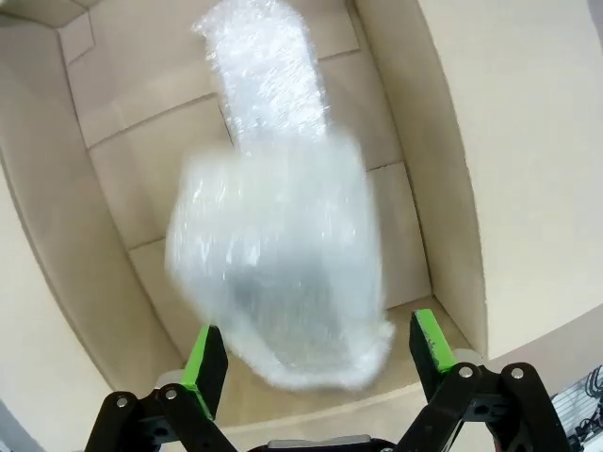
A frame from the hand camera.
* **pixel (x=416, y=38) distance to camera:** 150 mm
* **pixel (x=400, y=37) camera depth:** 168 mm
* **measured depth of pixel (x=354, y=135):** 247 mm
